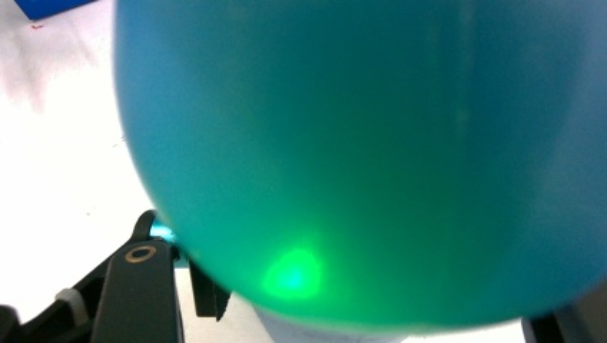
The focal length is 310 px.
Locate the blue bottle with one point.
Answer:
[358, 143]

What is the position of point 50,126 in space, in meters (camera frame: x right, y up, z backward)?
(-0.191, 0.034, -0.233)

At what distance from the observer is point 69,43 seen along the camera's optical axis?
288mm

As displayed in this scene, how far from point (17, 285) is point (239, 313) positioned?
4.93 inches

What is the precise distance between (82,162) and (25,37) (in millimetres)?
181

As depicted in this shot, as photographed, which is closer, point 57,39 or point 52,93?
point 52,93

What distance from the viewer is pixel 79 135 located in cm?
22.8

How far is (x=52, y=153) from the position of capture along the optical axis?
220 mm

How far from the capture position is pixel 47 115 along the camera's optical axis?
24.0 cm

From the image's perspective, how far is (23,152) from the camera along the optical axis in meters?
0.220

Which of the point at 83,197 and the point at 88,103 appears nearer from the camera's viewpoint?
the point at 83,197

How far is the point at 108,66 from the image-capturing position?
0.270 m

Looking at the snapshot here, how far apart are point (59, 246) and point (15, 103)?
0.477 ft

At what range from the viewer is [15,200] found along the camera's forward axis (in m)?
0.199

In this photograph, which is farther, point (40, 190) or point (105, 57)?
point (105, 57)

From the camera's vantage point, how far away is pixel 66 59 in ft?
0.904

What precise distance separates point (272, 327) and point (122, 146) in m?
0.163

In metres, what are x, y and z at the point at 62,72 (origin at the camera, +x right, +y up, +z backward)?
(-0.208, 0.086, -0.266)
